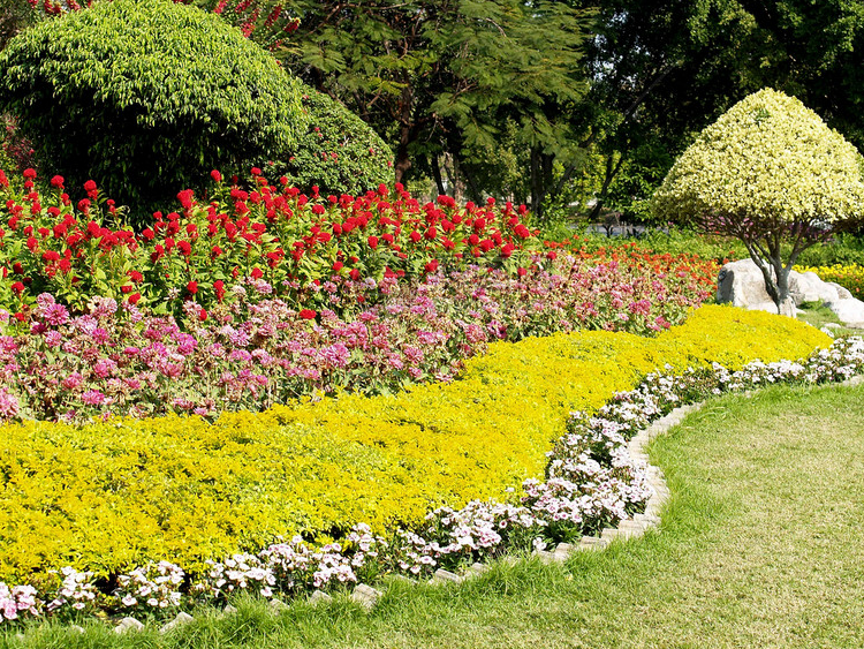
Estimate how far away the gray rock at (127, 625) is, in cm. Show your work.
Edge pixels: (113, 629), (144, 625)
Real span ~ 11.0 cm
Span in pixels = sqrt((144 - 113)**2 + (629 - 625)**2) = 31 px
Focal length ~ 890 px
Distance = focal length * real span / span in pixels = 890 * 11.0 / 31 = 315.8 cm
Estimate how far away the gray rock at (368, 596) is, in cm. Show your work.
Edge pixels: (353, 588), (376, 602)
Real span ~ 10.3 cm
Span in pixels = sqrt((376 - 353)**2 + (602 - 588)**2) = 27 px
Distance = focal length * real span / span in pixels = 890 * 10.3 / 27 = 339.5 cm
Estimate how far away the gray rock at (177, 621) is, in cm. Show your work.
Edge pixels: (158, 629), (192, 615)
Real span ~ 12.9 cm
Span in pixels = sqrt((192 - 158)**2 + (629 - 615)**2) = 37 px
Distance = focal length * real span / span in pixels = 890 * 12.9 / 37 = 310.3 cm
